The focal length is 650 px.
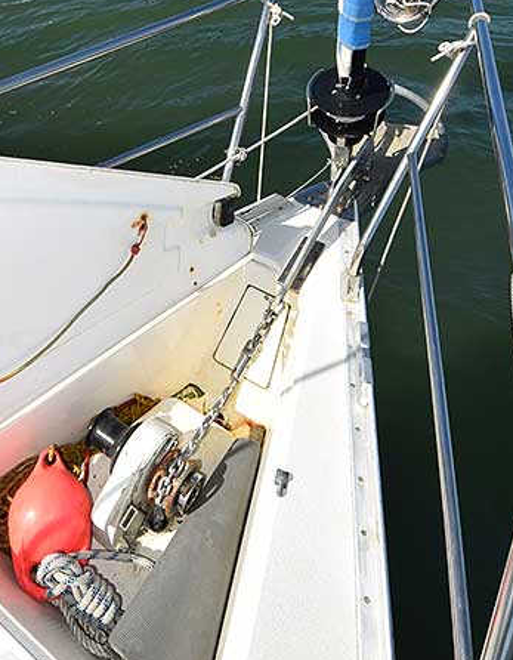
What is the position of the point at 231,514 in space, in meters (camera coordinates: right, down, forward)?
(-0.09, 0.63, 2.17)

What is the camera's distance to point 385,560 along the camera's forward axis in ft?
6.05

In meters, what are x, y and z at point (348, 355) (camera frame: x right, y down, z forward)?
(0.34, 0.10, 2.48)

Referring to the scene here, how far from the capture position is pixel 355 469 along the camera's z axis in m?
2.09

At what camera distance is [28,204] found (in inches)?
78.5

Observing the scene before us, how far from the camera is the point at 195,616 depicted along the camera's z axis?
6.00ft

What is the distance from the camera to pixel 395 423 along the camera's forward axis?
3.79 m

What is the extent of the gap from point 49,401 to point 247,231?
45.2 inches

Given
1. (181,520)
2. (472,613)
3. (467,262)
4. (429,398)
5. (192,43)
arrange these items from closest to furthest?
1. (181,520)
2. (472,613)
3. (429,398)
4. (467,262)
5. (192,43)

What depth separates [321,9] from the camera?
838 centimetres

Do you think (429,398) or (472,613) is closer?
(472,613)

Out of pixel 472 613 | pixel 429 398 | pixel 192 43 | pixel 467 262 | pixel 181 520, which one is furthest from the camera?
pixel 192 43

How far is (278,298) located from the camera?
253 centimetres

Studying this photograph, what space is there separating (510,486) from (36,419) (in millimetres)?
2518

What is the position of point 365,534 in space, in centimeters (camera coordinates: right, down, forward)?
(32, 61, 190)

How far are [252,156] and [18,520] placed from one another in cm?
465

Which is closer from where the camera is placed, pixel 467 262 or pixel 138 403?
pixel 138 403

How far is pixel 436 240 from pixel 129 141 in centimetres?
313

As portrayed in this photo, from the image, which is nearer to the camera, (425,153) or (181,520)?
(181,520)

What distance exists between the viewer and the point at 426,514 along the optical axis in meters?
3.33

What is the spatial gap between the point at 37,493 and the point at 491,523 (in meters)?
2.37

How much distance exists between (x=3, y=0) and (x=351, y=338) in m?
8.65

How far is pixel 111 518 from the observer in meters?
2.28
